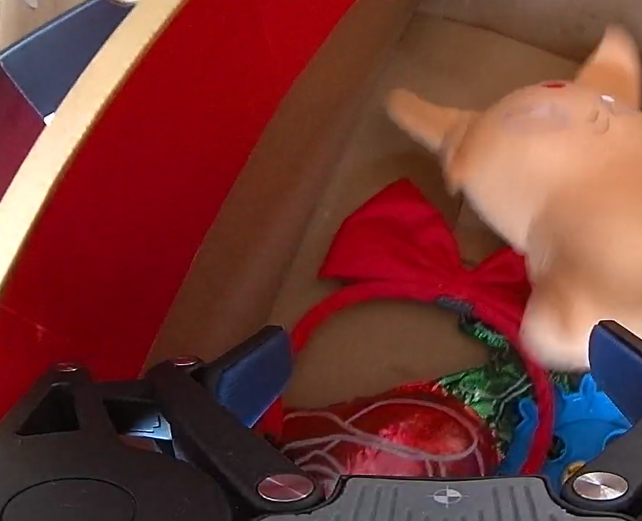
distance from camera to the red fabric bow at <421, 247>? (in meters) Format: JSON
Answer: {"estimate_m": 0.323}
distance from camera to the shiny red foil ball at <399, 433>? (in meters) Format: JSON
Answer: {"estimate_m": 0.266}
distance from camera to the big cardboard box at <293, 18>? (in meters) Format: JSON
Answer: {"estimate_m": 0.173}
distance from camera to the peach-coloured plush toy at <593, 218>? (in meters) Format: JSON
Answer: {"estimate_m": 0.227}
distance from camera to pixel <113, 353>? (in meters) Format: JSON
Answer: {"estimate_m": 0.145}
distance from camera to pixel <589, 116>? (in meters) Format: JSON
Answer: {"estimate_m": 0.246}
